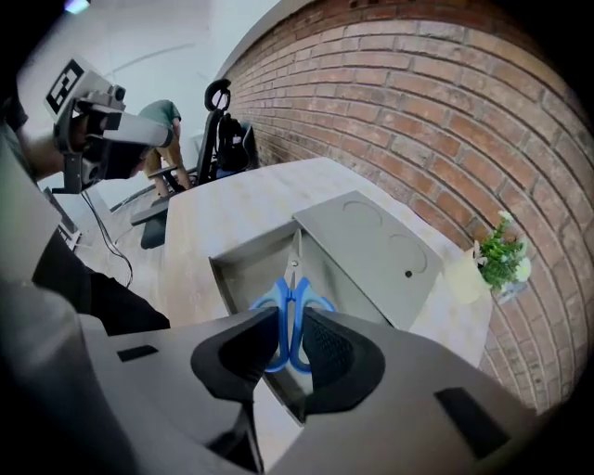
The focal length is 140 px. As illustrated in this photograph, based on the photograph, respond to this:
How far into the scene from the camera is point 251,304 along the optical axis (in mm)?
182

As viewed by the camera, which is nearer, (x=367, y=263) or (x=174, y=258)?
(x=367, y=263)

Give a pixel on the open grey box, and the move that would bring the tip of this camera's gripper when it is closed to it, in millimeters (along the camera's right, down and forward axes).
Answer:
(243, 263), offset (-76, -10, 115)

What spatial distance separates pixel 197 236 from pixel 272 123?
0.91 meters

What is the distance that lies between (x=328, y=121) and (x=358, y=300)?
0.61 metres

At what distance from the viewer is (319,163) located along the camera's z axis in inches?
19.87

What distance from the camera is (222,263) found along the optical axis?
0.20 m

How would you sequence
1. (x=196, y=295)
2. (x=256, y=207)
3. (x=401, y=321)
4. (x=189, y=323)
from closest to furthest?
(x=401, y=321) < (x=189, y=323) < (x=196, y=295) < (x=256, y=207)

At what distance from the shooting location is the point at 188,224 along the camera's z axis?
10.85 inches

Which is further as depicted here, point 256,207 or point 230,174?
point 230,174

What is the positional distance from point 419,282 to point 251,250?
26.7 centimetres

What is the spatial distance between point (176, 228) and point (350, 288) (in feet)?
1.22

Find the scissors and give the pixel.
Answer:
[295,294]

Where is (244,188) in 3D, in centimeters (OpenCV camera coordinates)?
(-13.9, -13.8, 36.9)

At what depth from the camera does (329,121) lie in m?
0.44

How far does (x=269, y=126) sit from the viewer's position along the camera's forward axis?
0.81 meters

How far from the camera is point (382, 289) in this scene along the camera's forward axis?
0.530 ft

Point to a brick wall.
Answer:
(446, 111)

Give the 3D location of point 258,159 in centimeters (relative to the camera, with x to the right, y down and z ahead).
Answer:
(-33.8, -74.4, 120.2)

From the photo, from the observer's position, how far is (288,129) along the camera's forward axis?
67.3 cm
